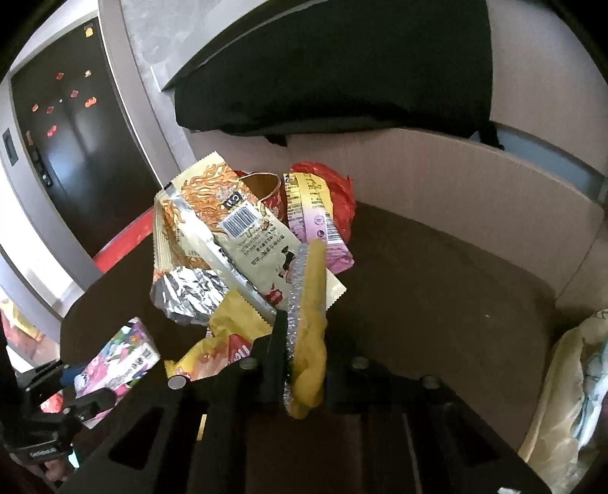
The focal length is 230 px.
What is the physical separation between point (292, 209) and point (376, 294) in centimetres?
10.5

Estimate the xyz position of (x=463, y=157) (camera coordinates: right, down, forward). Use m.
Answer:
(0.153, -0.095, 0.169)

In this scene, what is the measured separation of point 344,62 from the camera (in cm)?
16.6

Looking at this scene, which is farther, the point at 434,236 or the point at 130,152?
the point at 130,152

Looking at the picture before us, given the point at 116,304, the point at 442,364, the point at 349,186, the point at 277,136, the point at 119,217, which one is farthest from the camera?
the point at 119,217

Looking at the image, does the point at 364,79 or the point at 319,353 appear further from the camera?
the point at 364,79

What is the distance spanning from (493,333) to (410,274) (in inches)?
3.99

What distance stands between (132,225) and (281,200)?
7.165 feet

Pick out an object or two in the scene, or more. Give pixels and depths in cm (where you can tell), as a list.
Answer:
- yellow snack bag (309, 315): 9.6 cm
- orange noodle wrapper (235, 220): 17.3 cm
- pale plastic bag (569, 380)
- pink wrapper (322, 228): 19.7 cm

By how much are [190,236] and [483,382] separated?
0.250 meters

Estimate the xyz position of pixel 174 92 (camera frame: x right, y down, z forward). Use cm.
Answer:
(-32.5, -41.8, 41.8)

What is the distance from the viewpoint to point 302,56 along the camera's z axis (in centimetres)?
18.5

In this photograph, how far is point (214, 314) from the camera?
0.150 meters

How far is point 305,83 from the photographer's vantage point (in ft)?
0.691

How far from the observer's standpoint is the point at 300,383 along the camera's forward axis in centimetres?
7.7

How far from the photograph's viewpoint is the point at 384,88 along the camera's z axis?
16.5cm

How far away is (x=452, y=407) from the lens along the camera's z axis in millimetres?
50

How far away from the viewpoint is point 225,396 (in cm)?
6.0
